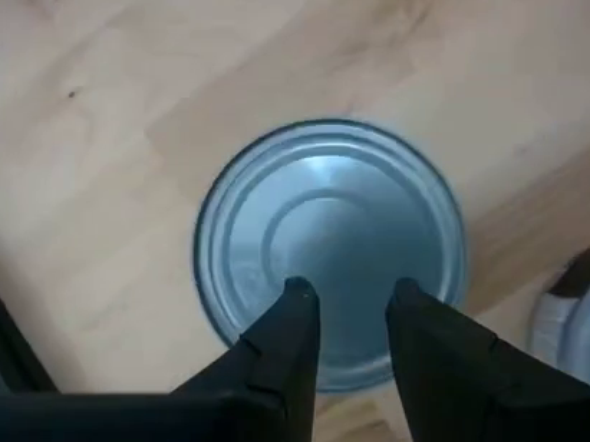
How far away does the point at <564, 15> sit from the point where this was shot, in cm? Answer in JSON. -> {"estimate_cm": 16.7}
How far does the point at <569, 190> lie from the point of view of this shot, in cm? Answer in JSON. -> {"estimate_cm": 16.8}
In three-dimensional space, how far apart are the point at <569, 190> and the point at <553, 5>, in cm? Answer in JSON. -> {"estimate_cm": 6.9}
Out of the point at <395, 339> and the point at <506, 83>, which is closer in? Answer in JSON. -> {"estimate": "point at <395, 339>"}
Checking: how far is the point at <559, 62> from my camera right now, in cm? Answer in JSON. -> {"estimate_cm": 16.8}
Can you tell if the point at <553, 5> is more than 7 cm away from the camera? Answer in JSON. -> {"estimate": true}
